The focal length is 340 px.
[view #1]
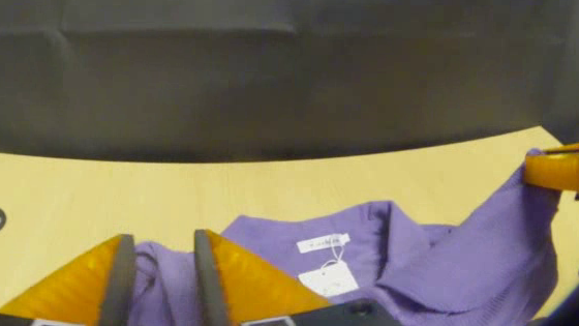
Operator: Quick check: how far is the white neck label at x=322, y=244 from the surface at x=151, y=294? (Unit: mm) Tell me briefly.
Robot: Looks like 183 millimeters.
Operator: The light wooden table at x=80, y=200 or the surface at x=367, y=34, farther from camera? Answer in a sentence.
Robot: It would be the surface at x=367, y=34.
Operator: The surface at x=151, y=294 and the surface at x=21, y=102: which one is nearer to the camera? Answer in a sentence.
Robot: The closer one is the surface at x=151, y=294.
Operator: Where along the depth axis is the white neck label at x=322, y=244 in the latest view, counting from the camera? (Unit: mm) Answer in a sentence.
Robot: The camera is 361 millimeters from the white neck label at x=322, y=244 in the latest view.
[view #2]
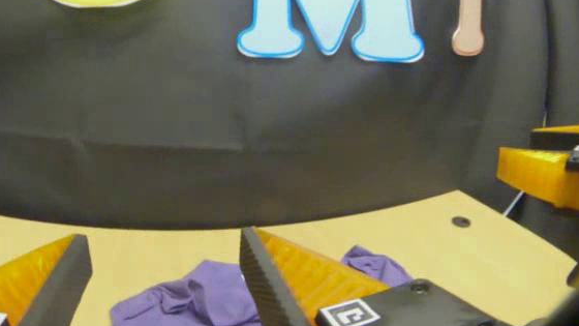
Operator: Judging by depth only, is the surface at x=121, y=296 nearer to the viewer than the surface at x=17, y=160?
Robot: Yes
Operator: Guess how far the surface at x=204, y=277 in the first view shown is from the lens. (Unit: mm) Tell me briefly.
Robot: 115 millimeters, roughly.
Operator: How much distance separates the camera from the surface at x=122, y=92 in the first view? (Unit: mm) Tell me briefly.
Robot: 417 millimeters, roughly.
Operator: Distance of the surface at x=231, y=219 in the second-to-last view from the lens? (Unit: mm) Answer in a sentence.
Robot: The surface at x=231, y=219 in the second-to-last view sits about 387 millimeters away.
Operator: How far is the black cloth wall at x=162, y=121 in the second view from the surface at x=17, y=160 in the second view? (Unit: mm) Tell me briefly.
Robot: Best guess: 353 millimeters.
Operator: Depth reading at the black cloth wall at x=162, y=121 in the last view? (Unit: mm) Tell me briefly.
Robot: Estimated at 601 millimeters.
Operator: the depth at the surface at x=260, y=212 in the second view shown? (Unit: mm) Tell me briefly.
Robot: Maybe 731 millimeters.
